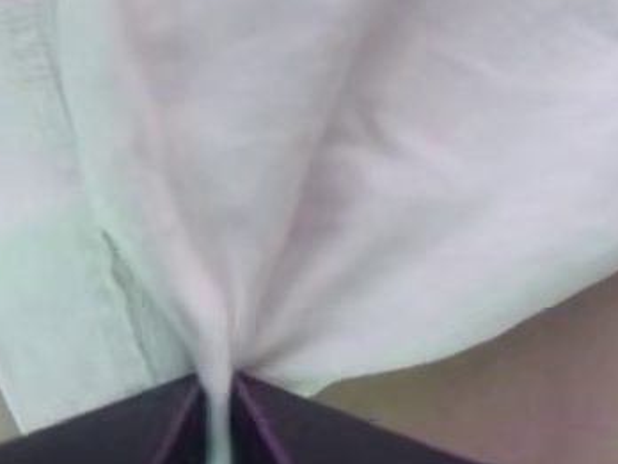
| camera proximity point 71,207 vs point 503,139 | Point 71,207. |
| camera range gap point 604,111 over point 61,372 | 4.4 cm. |
| point 404,22 distance to camera | 13.4 cm. |
| point 150,8 vs point 398,406 farther | Point 398,406. |
| point 150,8–point 503,139 distance | 8.6 cm. |
